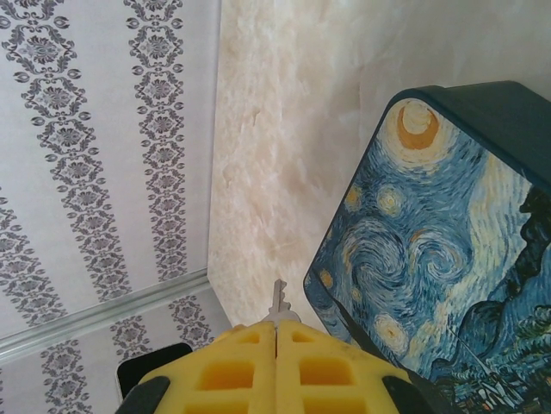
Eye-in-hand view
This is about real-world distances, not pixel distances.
Q1. For the log: distance between pixel x=451, y=246 and pixel x=299, y=247?
A1. 268 mm

Q2. In this picture, how far from the camera is pixel x=36, y=176?
A2. 488 mm

Q3. Report the depth value at pixel x=20, y=147.
A3. 449 mm

Q4. I need to know: is pixel x=3, y=78 over 700 mm from the camera? (yes/no)
A4. No

Q5. What distance is pixel x=299, y=247 from the camera at?
A5. 401 mm

Q6. I want to know how far pixel x=259, y=157 is from the camera.
A6. 429 mm

Q7. distance from camera to pixel x=451, y=246?
A7. 139 mm

